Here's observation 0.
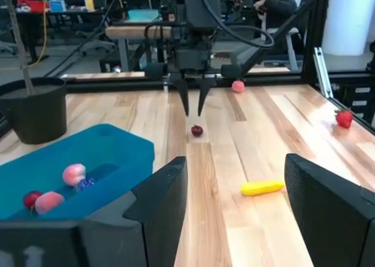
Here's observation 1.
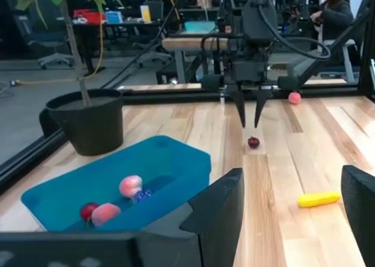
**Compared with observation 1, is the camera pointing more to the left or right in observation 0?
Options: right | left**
right

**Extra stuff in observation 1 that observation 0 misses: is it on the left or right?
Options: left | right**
left

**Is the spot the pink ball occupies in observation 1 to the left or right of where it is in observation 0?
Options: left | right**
right

